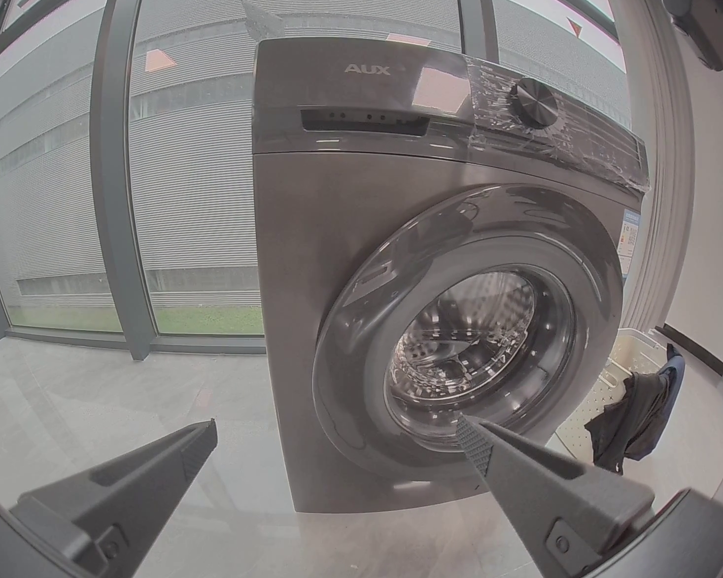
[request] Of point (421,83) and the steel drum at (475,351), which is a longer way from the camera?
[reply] The steel drum at (475,351)
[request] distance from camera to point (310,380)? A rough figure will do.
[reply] 31 cm
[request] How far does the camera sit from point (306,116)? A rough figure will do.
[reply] 20 cm
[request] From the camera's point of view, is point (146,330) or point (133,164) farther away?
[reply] Point (146,330)
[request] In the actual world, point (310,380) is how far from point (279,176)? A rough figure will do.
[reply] 24 cm
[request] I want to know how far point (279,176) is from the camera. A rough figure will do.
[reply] 22 cm
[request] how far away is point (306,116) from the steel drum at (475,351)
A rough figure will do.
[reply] 45 cm
